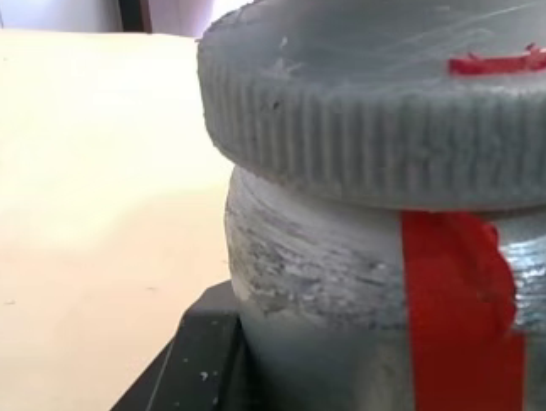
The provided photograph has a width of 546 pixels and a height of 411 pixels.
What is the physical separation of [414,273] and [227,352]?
25 millimetres

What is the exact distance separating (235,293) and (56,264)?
11.48 inches

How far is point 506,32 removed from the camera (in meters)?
0.063

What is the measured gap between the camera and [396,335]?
5.7cm

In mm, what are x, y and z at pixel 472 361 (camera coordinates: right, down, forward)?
(18, 14, 56)

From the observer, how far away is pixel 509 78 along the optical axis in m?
0.054

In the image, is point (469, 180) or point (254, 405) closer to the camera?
point (469, 180)

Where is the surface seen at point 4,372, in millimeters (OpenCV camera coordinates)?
(-106, 67, 276)

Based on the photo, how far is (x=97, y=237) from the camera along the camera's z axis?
0.368 metres

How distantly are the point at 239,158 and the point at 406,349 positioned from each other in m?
0.023

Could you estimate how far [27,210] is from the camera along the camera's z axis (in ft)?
1.306

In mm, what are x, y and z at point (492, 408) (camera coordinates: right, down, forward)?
(20, 19, 58)

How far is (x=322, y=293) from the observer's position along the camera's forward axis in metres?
0.060

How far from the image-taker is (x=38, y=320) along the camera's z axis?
1.001 ft

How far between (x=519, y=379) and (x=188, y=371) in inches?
1.31

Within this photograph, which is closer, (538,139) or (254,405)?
(538,139)

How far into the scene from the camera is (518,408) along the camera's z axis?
58 millimetres

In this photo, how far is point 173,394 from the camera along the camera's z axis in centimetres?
6.7
